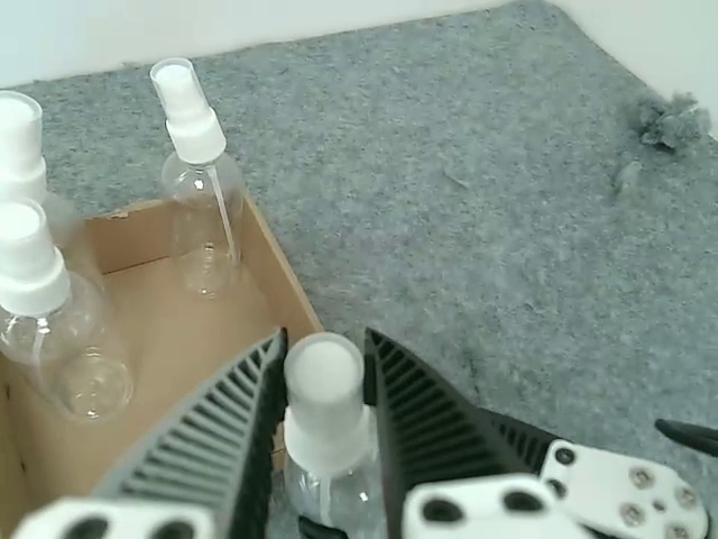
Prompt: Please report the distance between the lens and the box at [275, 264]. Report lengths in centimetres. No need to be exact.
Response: 36

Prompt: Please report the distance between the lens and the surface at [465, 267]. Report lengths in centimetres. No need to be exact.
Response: 45

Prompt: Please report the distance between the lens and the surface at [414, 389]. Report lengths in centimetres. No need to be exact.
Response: 11

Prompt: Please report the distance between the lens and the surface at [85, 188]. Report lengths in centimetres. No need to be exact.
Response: 44

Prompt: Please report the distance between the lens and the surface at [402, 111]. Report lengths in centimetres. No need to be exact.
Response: 54

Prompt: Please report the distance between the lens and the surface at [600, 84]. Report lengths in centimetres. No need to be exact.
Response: 60

